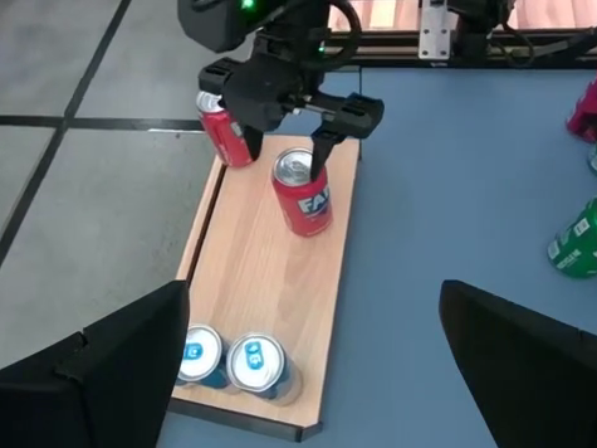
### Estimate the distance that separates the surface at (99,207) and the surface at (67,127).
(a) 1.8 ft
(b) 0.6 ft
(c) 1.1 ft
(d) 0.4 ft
(a)

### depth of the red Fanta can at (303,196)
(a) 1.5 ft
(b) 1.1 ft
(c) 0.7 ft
(a)

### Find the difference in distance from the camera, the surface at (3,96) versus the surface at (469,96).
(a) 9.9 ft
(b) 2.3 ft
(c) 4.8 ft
(c)

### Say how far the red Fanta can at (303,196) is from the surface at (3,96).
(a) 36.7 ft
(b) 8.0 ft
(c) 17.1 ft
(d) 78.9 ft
(b)

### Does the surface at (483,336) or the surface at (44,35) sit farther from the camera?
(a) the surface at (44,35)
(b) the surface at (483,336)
(a)

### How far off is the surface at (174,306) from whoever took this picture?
0.3 ft

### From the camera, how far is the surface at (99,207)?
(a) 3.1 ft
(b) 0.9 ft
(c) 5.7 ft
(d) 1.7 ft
(c)

